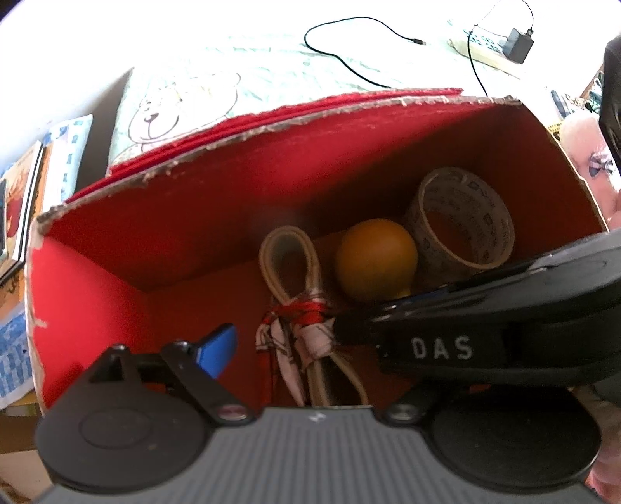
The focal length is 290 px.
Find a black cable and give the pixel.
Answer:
(339, 58)

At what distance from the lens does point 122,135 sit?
270mm

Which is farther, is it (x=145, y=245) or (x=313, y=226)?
(x=313, y=226)

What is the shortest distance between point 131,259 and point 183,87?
28.3 cm

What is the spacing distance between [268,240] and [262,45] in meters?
0.35

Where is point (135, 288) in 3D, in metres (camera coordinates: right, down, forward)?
(-0.137, 0.023, 0.183)

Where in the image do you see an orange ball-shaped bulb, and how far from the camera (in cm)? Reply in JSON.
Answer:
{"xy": [375, 258], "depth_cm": 16.7}

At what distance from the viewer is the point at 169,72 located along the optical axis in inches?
12.59

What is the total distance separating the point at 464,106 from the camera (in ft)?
0.43

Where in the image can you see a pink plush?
(590, 155)

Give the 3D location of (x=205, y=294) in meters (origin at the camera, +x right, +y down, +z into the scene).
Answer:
(-0.086, 0.028, 0.206)

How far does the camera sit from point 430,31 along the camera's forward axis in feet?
1.35

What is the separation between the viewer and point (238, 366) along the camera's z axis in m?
0.19

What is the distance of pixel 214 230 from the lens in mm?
162

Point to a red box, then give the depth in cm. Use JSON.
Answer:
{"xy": [97, 310], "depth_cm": 12.6}

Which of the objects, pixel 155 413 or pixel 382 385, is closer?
pixel 155 413

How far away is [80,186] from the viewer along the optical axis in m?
0.29

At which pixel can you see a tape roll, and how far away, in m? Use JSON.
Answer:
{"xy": [464, 221], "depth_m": 0.225}

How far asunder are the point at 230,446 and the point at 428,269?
0.557ft

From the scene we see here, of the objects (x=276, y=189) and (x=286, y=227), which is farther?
(x=286, y=227)

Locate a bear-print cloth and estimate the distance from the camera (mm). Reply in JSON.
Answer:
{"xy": [186, 105], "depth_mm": 289}

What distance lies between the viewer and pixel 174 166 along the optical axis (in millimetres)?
102

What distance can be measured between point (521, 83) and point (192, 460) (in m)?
0.65
